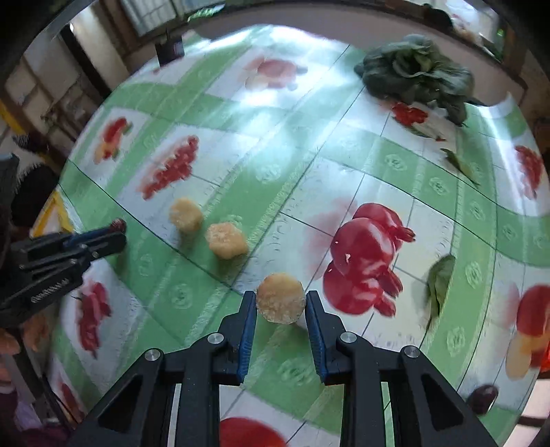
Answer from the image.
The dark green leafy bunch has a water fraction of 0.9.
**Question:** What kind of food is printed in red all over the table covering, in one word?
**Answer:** Fruit

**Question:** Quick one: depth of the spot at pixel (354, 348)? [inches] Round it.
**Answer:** 3

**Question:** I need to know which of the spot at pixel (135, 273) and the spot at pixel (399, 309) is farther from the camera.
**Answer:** spot at pixel (135, 273)

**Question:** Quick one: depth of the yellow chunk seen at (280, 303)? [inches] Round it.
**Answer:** 4

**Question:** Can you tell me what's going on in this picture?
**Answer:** A black gripper has its tips around a small pale chunk over a table with a green and white fruit-print covering, with similar chunks and a dark leafy bunch nearby and another black gripper at the left.

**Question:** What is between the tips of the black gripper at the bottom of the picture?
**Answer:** a pale beige chunk

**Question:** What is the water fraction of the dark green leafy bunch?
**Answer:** Its water fraction is 0.9.

